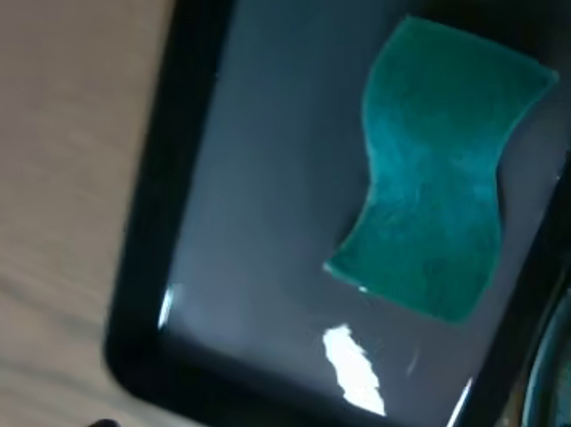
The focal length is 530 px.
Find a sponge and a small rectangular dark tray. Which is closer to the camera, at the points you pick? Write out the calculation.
Sponge: pixel (455, 87), depth ≈ 21.0 cm
Small rectangular dark tray: pixel (229, 303), depth ≈ 28.2 cm
Comparison: 21.0 < 28.2
Answer: sponge
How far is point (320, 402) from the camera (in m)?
0.28
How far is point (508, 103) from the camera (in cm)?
20.9
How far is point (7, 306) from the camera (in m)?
0.32
